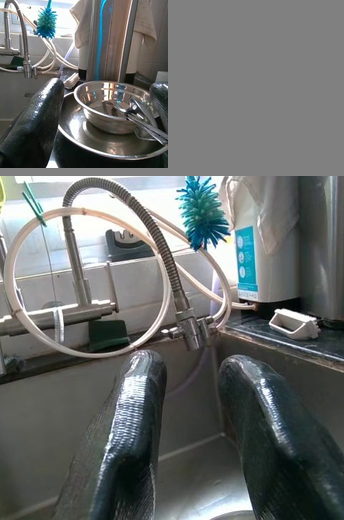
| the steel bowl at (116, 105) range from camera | 26.3cm. |
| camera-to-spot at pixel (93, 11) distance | 33.7cm. |
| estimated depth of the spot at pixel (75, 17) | 49.0cm. |
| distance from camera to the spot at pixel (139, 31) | 43.7cm. |
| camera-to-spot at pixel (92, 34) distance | 35.7cm. |
